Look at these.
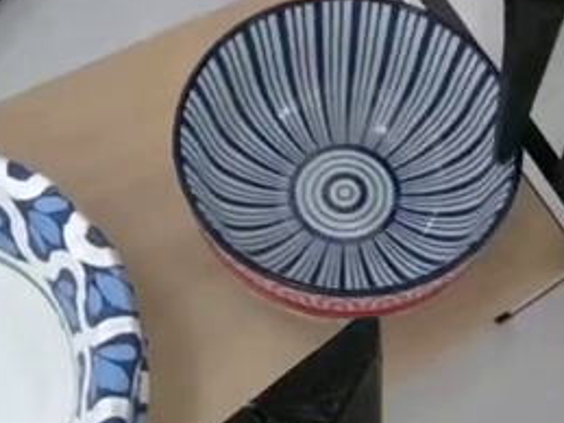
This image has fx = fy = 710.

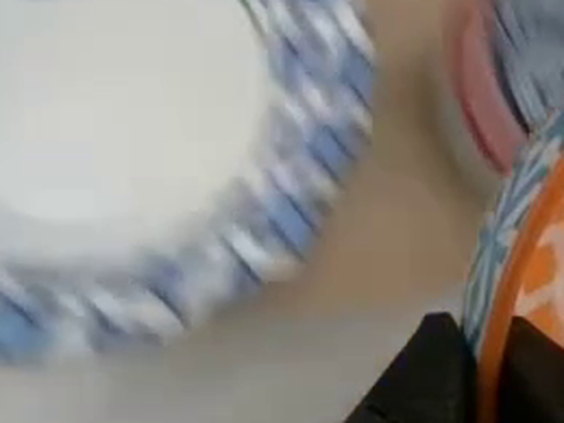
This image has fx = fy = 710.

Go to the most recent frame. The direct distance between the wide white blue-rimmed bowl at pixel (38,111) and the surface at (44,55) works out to 20 millimetres.
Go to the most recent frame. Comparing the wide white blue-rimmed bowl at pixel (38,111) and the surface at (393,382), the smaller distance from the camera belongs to the surface at (393,382).
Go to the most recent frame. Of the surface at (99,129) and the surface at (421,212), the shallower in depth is the surface at (99,129).
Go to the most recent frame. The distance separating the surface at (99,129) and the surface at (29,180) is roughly 27 millimetres.
